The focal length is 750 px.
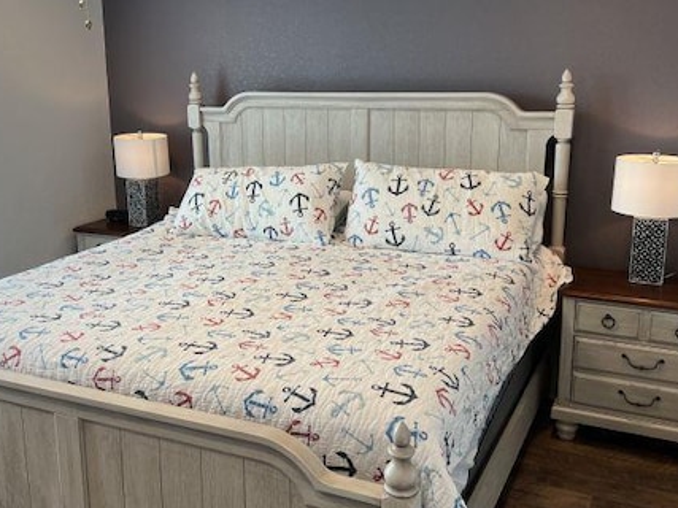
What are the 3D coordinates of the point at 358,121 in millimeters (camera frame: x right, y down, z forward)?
(91, -636, 3591)

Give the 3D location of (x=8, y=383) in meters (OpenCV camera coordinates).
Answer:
(-0.90, 0.35, 2.03)

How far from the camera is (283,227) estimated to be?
334 cm

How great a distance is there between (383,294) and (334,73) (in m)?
1.53

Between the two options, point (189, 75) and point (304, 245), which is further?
point (189, 75)

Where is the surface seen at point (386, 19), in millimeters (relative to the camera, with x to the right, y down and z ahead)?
(226, -1115, 3553)

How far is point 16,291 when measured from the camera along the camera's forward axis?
2617 millimetres

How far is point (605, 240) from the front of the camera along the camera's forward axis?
3390 mm

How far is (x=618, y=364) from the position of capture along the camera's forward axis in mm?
2998

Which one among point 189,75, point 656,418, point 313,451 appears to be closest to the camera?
point 313,451

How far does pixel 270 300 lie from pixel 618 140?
1.73m

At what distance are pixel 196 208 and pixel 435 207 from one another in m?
1.13

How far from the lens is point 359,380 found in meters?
1.91

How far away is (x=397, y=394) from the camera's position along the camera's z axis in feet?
6.08

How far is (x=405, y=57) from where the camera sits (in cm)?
356

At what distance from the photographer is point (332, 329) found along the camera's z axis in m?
2.27

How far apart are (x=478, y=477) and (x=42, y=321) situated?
4.62 feet

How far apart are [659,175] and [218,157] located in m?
2.15

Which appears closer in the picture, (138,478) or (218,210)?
(138,478)

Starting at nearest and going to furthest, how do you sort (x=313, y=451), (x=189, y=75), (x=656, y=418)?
(x=313, y=451), (x=656, y=418), (x=189, y=75)

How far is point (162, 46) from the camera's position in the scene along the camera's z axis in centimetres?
406

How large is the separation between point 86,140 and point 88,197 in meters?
0.33

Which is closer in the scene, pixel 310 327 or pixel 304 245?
pixel 310 327
